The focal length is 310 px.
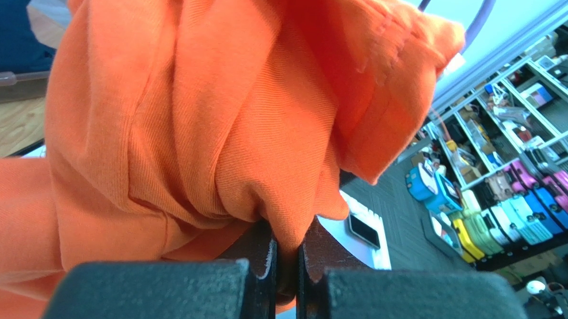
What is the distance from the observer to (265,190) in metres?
0.094

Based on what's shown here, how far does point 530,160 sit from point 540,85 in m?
1.367

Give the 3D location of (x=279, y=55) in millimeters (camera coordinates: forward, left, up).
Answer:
(101, 1, 34)

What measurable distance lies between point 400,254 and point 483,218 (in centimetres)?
166.3

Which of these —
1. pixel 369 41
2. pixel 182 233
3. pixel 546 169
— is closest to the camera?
pixel 369 41

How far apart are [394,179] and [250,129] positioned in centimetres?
391.3

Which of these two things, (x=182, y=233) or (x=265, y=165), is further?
(x=182, y=233)

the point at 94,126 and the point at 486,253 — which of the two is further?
the point at 486,253

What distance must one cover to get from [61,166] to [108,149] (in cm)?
2.8

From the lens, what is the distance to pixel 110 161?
0.092 metres

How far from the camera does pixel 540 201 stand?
10.896ft

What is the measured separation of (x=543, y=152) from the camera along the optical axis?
3.488 meters

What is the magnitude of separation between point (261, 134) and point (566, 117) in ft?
16.650

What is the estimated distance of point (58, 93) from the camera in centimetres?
9.9

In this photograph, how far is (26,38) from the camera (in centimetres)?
47.8

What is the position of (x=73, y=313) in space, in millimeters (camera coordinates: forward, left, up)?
(31, 21, -15)

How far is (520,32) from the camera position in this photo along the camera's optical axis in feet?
2.189

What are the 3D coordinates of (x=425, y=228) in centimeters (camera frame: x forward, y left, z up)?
(345.2, -161.0, -78.6)

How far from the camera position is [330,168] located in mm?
116

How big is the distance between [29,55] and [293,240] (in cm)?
58.2

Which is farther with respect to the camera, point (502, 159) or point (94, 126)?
point (502, 159)

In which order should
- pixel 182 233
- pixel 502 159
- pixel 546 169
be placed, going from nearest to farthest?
pixel 182 233 → pixel 546 169 → pixel 502 159

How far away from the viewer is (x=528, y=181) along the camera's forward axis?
11.514ft
